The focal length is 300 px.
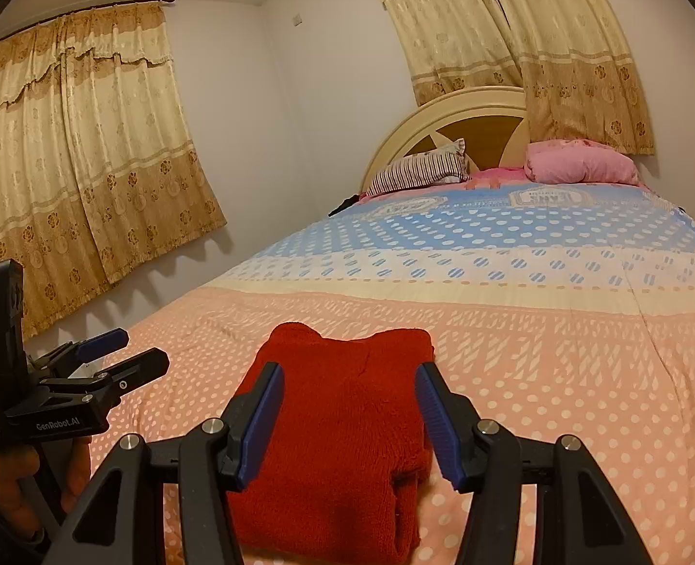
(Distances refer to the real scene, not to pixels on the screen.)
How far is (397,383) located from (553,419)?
0.147 meters

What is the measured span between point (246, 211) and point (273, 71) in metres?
1.308

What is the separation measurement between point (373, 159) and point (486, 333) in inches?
75.41

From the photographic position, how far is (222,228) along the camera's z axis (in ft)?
6.028

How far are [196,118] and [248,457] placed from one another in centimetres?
213.4

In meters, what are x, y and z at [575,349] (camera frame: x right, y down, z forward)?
(0.252, 0.072, 0.253)

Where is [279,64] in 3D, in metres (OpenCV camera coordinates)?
(-0.594, -1.918, 2.058)

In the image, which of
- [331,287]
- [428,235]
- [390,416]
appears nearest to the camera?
[390,416]

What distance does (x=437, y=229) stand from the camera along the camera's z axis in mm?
778

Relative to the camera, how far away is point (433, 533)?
0.463 feet

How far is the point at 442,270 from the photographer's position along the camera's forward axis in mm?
525

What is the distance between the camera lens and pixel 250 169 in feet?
6.483

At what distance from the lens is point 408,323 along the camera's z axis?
0.411 m

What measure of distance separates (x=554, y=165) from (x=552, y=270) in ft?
3.054

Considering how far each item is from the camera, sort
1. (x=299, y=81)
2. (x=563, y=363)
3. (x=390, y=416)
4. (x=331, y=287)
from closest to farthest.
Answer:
1. (x=390, y=416)
2. (x=563, y=363)
3. (x=331, y=287)
4. (x=299, y=81)

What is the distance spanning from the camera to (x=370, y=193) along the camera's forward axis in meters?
1.707

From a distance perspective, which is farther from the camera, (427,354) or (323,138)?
(323,138)

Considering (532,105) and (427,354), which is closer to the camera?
(427,354)

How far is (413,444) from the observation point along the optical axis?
172mm

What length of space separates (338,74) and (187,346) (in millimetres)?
2180

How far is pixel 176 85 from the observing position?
1.373 metres

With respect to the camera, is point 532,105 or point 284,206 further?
point 284,206

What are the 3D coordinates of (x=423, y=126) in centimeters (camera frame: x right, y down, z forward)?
(48.8, -100.6, 169.2)
